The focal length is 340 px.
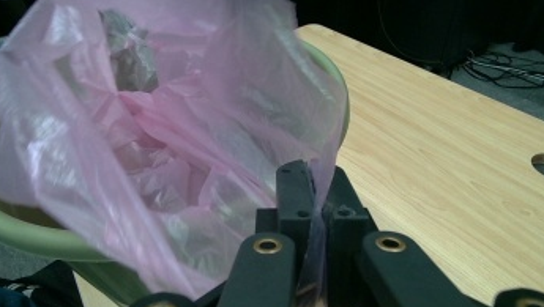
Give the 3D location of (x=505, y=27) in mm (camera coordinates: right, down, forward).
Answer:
(1363, -737, 1983)

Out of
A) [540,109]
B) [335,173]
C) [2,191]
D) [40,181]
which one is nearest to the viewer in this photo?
[335,173]

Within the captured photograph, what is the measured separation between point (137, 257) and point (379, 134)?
0.419 m

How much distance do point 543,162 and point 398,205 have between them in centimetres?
20.6

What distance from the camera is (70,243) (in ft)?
0.405

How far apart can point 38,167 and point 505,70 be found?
2201mm

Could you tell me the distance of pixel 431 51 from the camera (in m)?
1.699

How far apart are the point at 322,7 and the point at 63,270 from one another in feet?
5.550

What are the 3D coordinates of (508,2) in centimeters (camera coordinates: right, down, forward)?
(127.2, -81.4, 182.8)

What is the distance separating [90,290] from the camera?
32.6 cm

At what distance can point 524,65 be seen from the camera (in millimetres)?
1857

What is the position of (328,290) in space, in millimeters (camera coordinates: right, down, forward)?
(13, 32, 79)

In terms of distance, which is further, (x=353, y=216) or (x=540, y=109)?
(x=540, y=109)

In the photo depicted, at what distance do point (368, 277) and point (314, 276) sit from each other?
17 millimetres

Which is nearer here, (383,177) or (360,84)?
(383,177)

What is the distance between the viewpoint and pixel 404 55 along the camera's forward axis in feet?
5.803

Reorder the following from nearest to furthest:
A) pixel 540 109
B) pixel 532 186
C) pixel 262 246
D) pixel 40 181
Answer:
pixel 262 246, pixel 40 181, pixel 532 186, pixel 540 109

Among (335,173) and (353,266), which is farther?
(335,173)

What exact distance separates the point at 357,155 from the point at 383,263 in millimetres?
396

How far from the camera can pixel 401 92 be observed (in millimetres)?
553

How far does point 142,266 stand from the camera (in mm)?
107

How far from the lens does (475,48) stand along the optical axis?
1.875 meters

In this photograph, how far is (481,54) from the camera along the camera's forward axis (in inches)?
77.27
